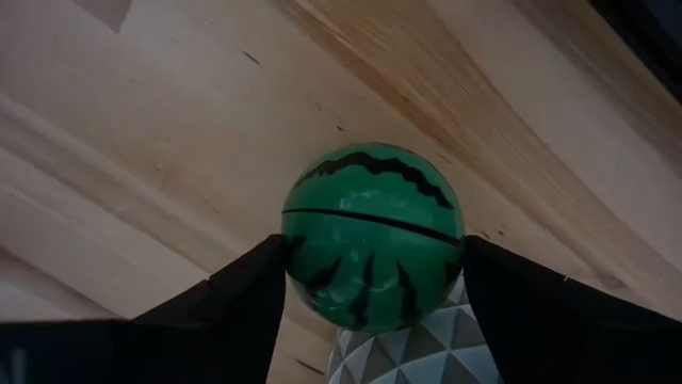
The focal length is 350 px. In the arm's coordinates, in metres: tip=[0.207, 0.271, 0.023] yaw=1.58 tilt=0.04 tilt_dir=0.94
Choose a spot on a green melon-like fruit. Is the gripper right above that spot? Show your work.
Green melon-like fruit: at (373, 240)
Spot straight below the gripper: (375, 255)
Gap right in the image ≈ -0.002 m
Gap up in the image ≈ 0.013 m
Image right, in the arm's axes = (cos(yaw), sin(yaw)) = (cos(1.58), sin(1.58)) = (-0.009, 1.000)
Image up, in the arm's axes = (-sin(yaw), cos(yaw)) = (-1.000, -0.009)
Move = gap right · image right + gap up · image up = -0.002 · (-0.009, 1.000) + 0.013 · (-1.000, -0.009) = (-0.013, -0.002) m
Target = tip + move = (0.207, 0.271) + (-0.013, -0.002) = (0.194, 0.269) m
Distance to move = √((-0.013)² + (-0.002)²) = 0.013 m
Lined up (within 0.02 m)? 0.013 < 0.02, so yes
